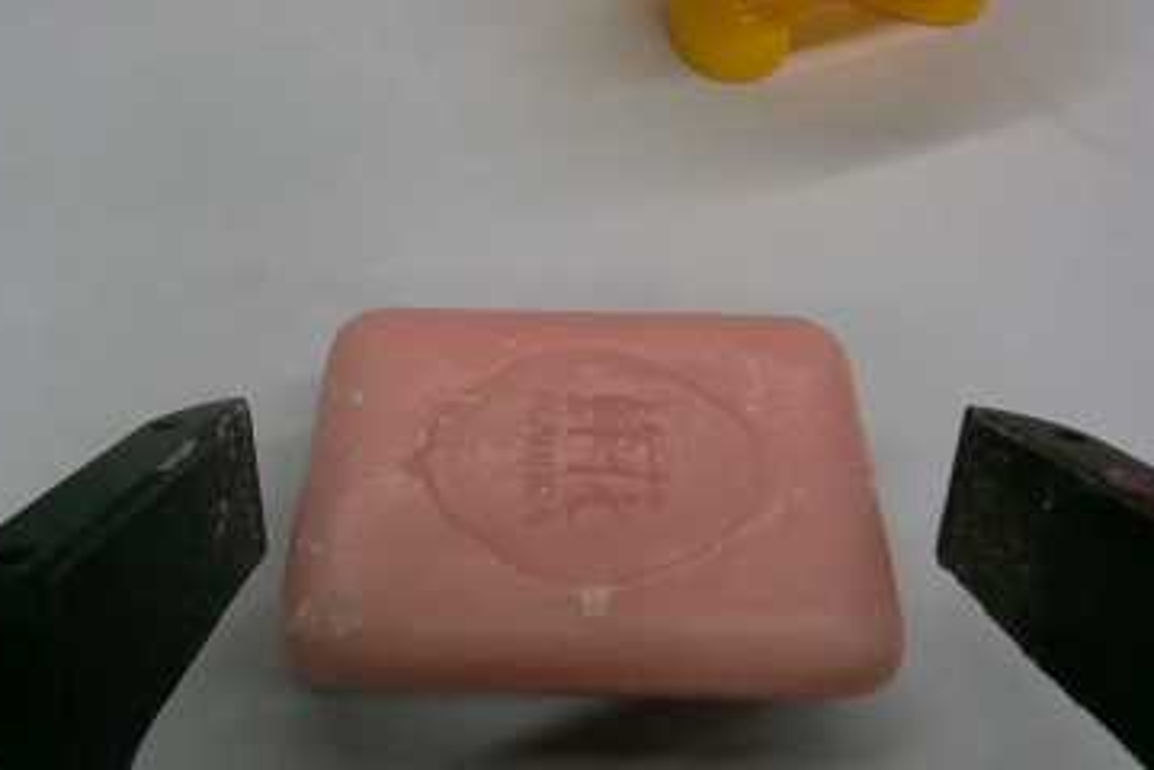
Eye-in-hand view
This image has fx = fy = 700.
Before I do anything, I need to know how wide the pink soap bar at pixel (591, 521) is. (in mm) 50
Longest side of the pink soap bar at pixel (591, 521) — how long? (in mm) 74
